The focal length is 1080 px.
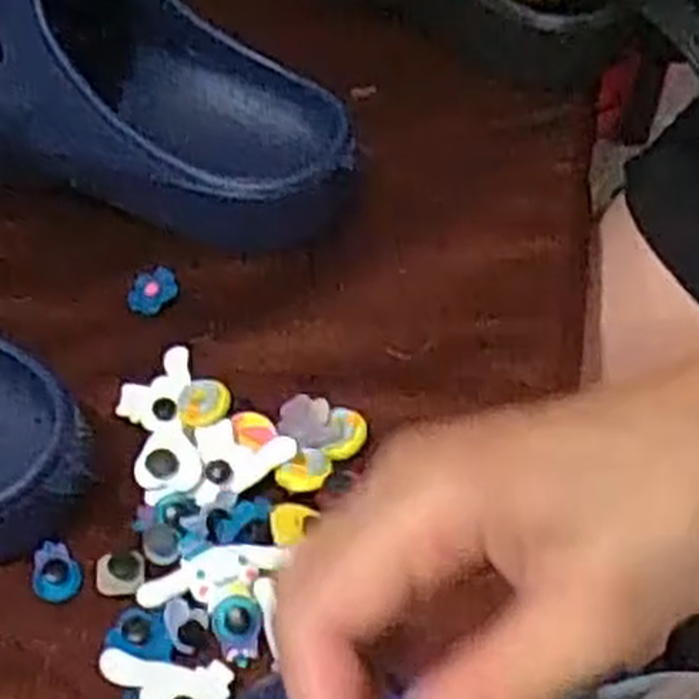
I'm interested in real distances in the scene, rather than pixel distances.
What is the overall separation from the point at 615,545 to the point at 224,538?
21.6 cm

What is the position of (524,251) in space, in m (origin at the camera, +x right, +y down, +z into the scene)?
(0.086, -0.048, 0.546)

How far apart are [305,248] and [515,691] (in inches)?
12.75

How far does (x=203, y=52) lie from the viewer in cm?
56.5

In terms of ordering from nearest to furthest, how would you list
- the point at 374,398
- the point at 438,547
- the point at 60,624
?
the point at 438,547
the point at 60,624
the point at 374,398

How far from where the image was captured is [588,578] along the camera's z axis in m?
0.240

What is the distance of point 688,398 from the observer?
25.7cm

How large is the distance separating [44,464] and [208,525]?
69 millimetres

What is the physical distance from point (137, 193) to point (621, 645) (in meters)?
0.364

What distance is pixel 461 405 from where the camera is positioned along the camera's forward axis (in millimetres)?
494

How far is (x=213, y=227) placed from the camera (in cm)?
53.7

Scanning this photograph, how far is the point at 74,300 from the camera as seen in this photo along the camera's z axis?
1.732 feet

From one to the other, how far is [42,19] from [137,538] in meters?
0.256

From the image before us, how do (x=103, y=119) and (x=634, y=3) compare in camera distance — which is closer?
(x=103, y=119)

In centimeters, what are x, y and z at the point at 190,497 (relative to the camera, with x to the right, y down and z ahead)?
(-6.5, 6.1, 44.0)

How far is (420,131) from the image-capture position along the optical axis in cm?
61.4

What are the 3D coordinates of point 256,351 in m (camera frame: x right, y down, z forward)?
(-0.044, 0.001, 0.504)

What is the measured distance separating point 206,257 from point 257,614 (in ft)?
0.654

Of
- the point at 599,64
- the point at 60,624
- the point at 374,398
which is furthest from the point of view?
the point at 599,64

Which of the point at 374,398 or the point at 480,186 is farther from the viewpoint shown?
the point at 480,186

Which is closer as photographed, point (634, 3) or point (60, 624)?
point (60, 624)

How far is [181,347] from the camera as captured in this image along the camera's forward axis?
0.490 m

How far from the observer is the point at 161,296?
0.519 meters
